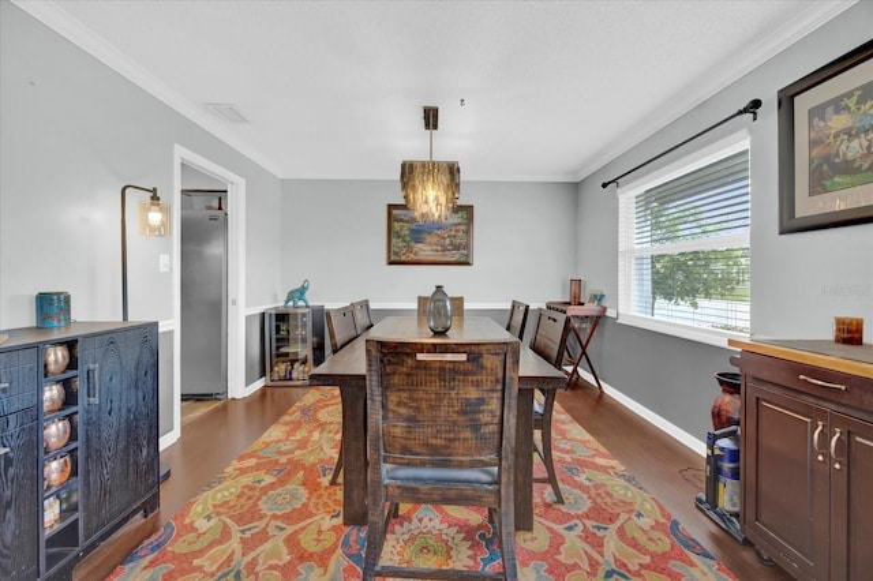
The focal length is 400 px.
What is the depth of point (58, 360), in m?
1.56
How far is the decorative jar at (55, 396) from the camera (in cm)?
155.0
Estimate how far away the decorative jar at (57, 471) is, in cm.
153.3
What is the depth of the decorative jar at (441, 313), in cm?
237.9
